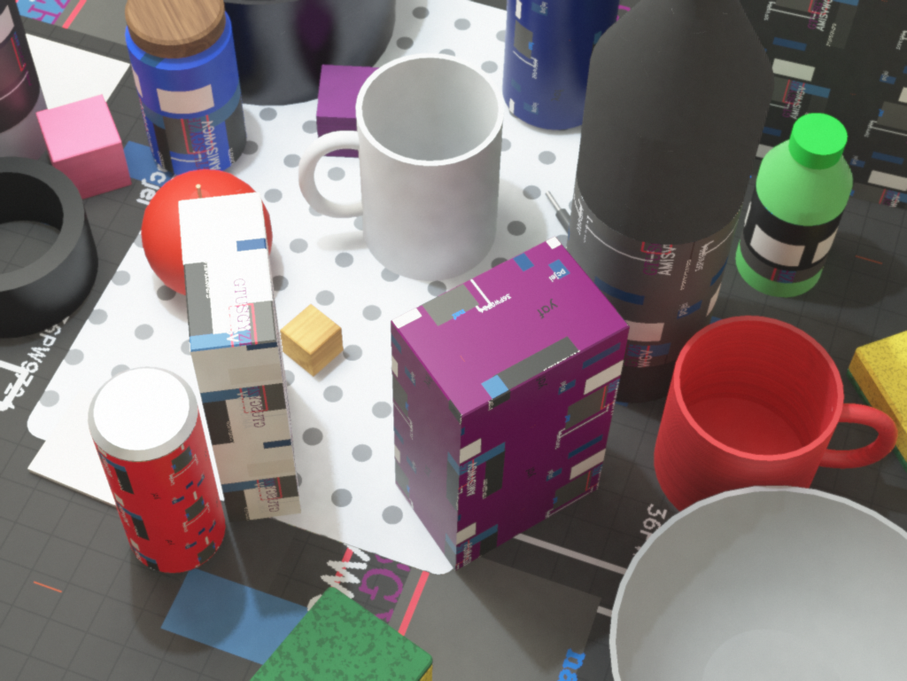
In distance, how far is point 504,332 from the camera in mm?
744

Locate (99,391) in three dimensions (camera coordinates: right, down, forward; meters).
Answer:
(-0.172, 0.025, 0.762)

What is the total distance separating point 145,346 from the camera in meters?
0.934

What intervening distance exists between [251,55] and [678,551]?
41.9 cm

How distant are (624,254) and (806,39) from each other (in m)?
0.202

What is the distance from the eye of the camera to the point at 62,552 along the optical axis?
2.826 ft

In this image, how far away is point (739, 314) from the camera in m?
0.955

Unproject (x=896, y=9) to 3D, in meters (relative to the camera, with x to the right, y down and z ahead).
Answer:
(0.245, -0.183, 0.871)

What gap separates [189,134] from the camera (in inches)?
37.89

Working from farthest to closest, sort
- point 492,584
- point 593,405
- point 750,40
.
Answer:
point 492,584 → point 593,405 → point 750,40

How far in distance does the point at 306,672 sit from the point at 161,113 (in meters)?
0.358

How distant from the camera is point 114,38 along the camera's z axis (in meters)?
1.071

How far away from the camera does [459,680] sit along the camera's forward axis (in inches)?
32.49

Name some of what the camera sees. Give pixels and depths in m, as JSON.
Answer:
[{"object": "block", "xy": [312, 340], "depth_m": 0.908}, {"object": "can", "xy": [158, 467], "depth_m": 0.753}]

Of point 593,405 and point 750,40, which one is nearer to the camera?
point 750,40

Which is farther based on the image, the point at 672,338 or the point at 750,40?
the point at 672,338

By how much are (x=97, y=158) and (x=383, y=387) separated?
0.231 meters

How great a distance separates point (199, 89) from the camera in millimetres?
932
